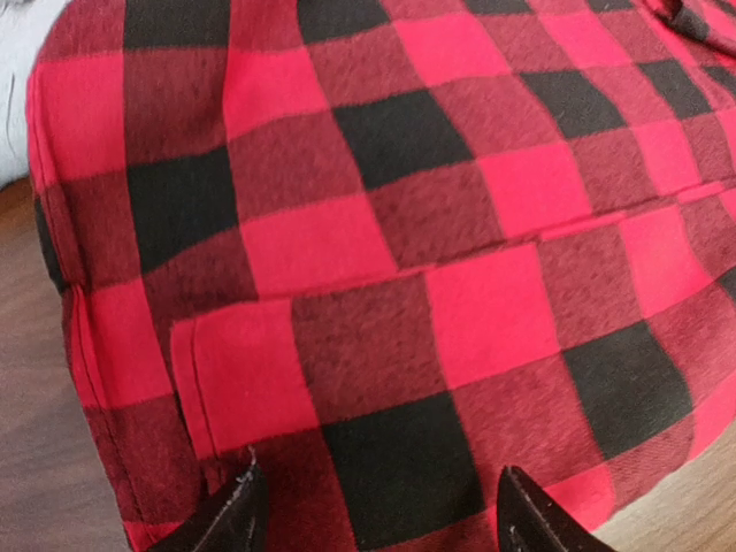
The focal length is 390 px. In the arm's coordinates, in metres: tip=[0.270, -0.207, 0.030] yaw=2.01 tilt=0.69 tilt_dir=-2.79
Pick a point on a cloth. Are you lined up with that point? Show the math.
Cloth: at (405, 247)
Spot straight below the gripper: (380, 481)
Gap right in the image ≈ 0.007 m
Gap up in the image ≈ 0.069 m
Image right, in the arm's axes = (cos(yaw), sin(yaw)) = (cos(2.01), sin(2.01)) = (-0.425, 0.905)
Image up, in the arm's axes = (-sin(yaw), cos(yaw)) = (-0.905, -0.425)
Move = gap right × image right + gap up × image up = 0.007 × (-0.425, 0.905) + 0.069 × (-0.905, -0.425) = (-0.065, -0.023) m
Target = tip + move = (0.270, -0.207) + (-0.065, -0.023) = (0.205, -0.230) m
Length of the move = √((-0.065)² + (-0.023)²) = 0.069 m
Lined up (within 0.02 m)? 0.069 ≥ 0.02, so no
